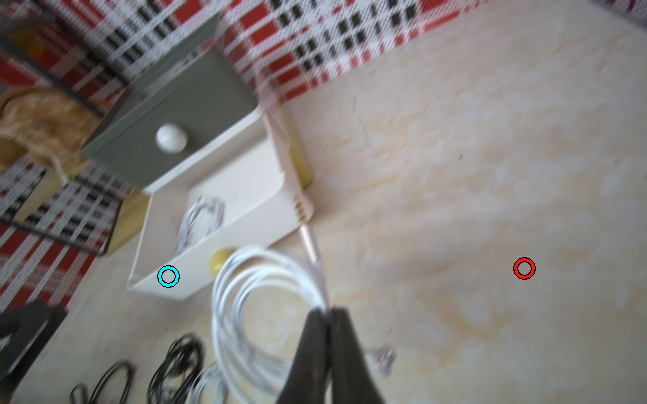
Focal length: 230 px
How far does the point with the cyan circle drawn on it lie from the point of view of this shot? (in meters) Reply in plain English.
Maybe 0.234 m.

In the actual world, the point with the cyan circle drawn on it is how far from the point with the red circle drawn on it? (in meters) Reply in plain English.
Somewhere around 0.345 m.

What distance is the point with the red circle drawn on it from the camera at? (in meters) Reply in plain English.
0.207 m or so.

